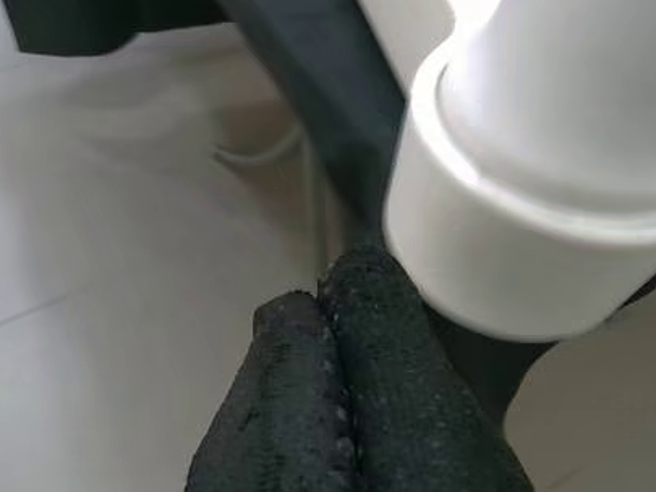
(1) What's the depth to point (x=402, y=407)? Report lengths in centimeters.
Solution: 6 cm.
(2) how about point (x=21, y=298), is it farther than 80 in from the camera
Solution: Nope.
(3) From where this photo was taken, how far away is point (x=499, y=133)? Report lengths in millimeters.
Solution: 129 mm.
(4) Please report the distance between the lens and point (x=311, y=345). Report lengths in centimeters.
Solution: 7 cm.
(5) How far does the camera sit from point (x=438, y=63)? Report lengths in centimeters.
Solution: 15 cm.
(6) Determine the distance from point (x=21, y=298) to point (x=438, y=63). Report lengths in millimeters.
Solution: 878 mm.
